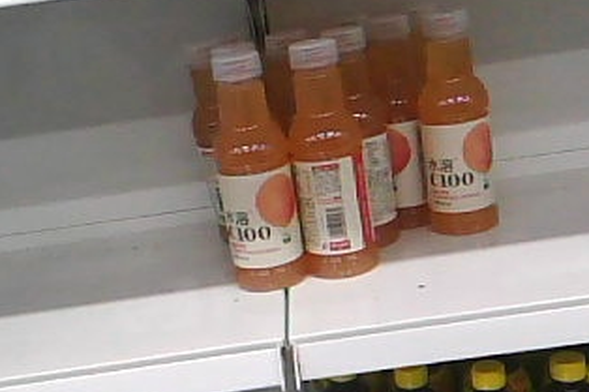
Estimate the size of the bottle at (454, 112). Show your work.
Actual span ≈ 19.5 cm
Edges: (446, 12), (464, 233)
Span in pixels = √((464 - 446)² + (233 - 12)²) = 222 px
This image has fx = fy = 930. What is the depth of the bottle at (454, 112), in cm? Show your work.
Distance = focal length · actual span / span in pixels = 930 · 19.5 / 222 = 81.7 cm
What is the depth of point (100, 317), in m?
0.797
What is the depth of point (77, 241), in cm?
100.3
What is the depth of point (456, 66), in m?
0.813
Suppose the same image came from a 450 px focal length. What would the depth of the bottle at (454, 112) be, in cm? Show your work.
Distance = focal length · actual span / span in pixels = 450 · 19.5 / 222 = 39.5 cm
